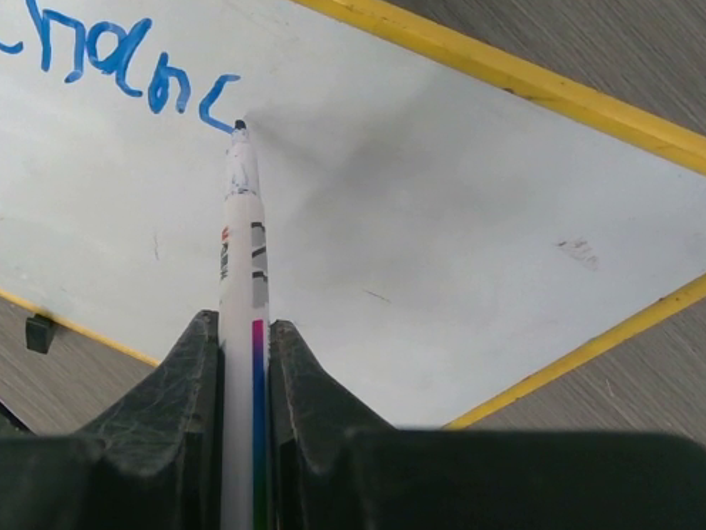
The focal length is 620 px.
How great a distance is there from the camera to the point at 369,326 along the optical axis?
9.74 inches

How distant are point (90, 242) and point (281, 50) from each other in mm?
152

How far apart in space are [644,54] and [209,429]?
361 millimetres

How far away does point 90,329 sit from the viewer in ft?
1.12

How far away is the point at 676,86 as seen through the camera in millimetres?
372

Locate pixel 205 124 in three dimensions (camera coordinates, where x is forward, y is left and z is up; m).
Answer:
(0.179, 0.044, 0.042)

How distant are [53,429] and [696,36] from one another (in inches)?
18.00

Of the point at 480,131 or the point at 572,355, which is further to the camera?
the point at 572,355

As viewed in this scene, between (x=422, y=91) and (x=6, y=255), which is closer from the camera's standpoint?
(x=422, y=91)

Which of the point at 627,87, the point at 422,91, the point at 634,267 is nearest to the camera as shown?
the point at 422,91

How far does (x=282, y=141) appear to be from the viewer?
177mm

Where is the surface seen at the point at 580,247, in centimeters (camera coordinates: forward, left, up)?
(18.0, -6.1, 0.5)

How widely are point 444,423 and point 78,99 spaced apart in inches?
8.38

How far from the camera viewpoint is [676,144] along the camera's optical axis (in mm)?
147

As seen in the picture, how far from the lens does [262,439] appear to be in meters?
0.10

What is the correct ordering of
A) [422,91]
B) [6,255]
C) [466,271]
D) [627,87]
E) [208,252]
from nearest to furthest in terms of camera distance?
[422,91], [466,271], [208,252], [6,255], [627,87]

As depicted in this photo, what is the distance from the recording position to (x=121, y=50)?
0.539 feet

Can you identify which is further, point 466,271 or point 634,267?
point 466,271

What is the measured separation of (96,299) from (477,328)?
0.19 meters

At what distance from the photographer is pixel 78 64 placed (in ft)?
0.57

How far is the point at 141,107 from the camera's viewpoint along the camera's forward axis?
7.12 inches

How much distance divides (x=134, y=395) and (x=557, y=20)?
34.4cm

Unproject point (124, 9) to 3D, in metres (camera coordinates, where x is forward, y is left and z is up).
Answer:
(0.153, 0.060, 0.067)
